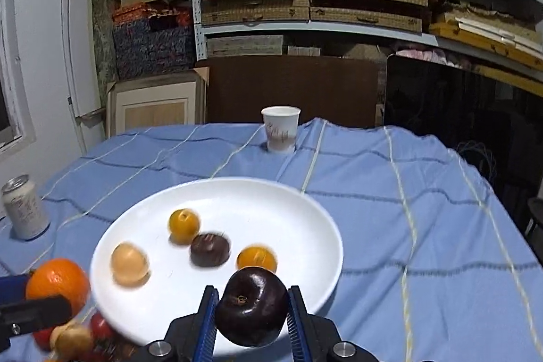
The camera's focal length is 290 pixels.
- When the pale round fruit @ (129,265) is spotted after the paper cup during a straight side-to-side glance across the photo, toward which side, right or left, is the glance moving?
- left
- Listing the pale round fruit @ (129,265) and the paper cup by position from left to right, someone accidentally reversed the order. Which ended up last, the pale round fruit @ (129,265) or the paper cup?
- the pale round fruit
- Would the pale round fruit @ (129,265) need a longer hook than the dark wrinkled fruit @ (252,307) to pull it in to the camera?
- yes
